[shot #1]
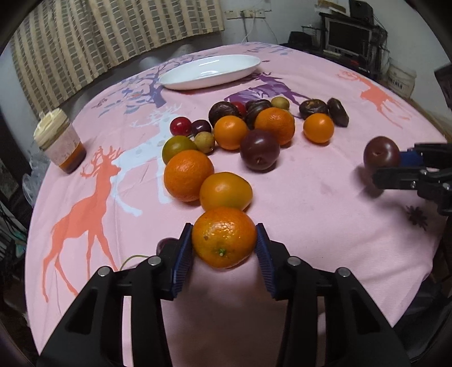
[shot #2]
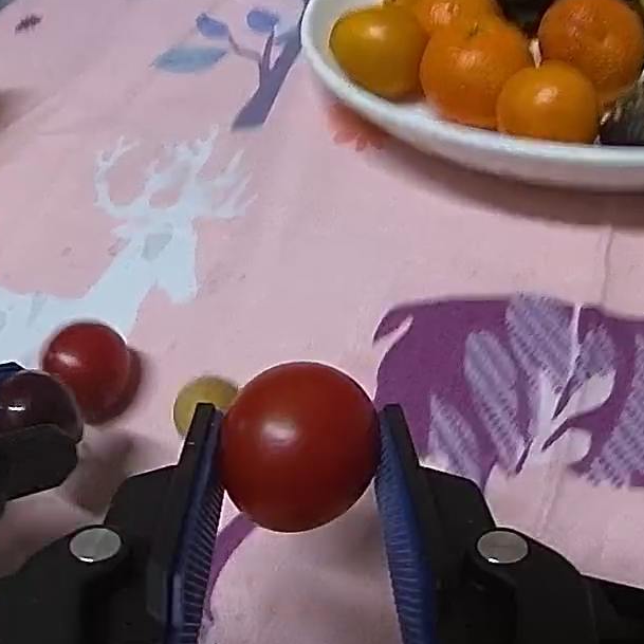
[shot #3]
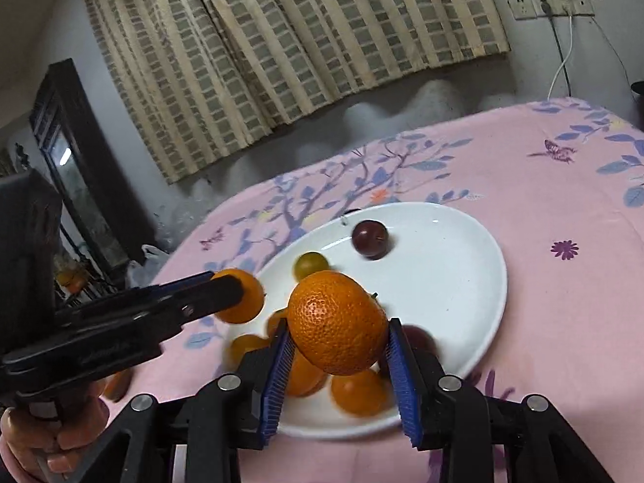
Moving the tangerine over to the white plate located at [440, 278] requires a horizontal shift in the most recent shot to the right.
